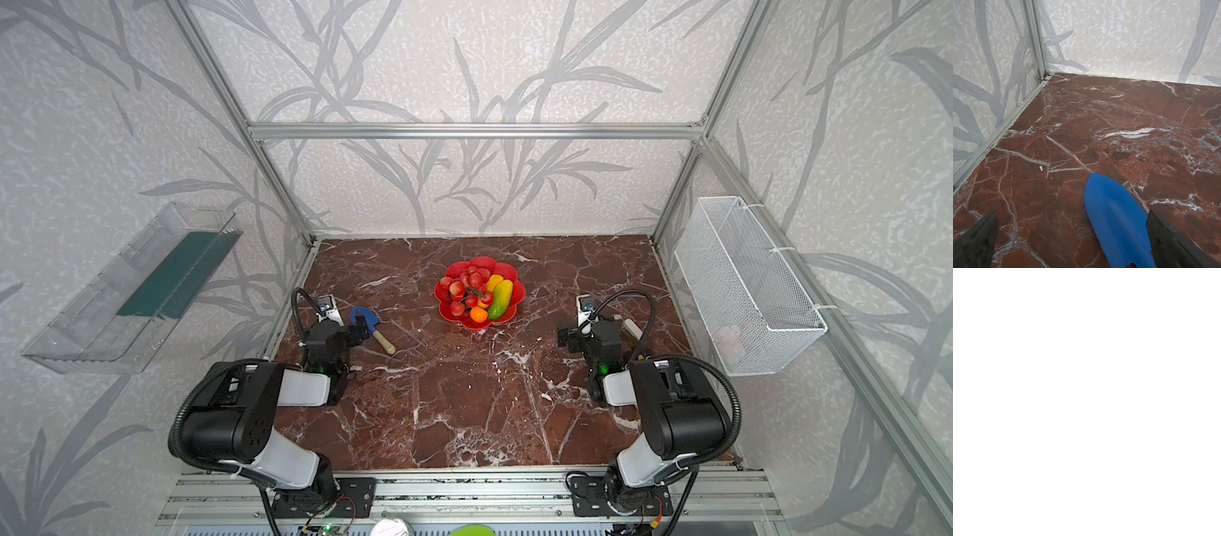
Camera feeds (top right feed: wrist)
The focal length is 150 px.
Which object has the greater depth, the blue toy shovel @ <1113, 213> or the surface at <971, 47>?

the surface at <971, 47>

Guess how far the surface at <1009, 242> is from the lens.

155 millimeters

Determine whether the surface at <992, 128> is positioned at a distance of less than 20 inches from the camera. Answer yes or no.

yes

